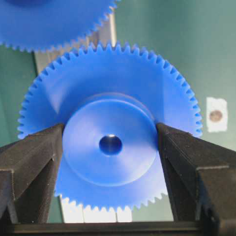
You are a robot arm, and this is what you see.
<question>Not the pixel distance, the real one: how far is the point at (73, 35) from the point at (140, 44)?</question>
<answer>Close to 7.3 centimeters.</answer>
<question>How far away does the small gear at (110, 167) sit from the point where this was shot?</question>
<answer>Close to 16.4 centimeters.</answer>
<question>Between the point at (42, 61) and the point at (200, 188), what's closest to the camera?</question>
<answer>The point at (200, 188) is nearer.</answer>
<question>Looking at this photo, is the point at (27, 81) or the point at (118, 163) farther from where the picture was taken?</question>
<answer>The point at (27, 81) is farther.</answer>
<question>Give the depth of the point at (140, 44) relative to the camera.</question>
<answer>The point at (140, 44) sits about 26.1 centimeters away.</answer>
<question>What's the z-distance of the point at (73, 35) from the camera?</question>
<answer>The camera is 20.8 centimeters from the point at (73, 35).</answer>
<question>From where this photo was taken, how far away is the point at (87, 20)?</question>
<answer>Its depth is about 20.4 centimeters.</answer>
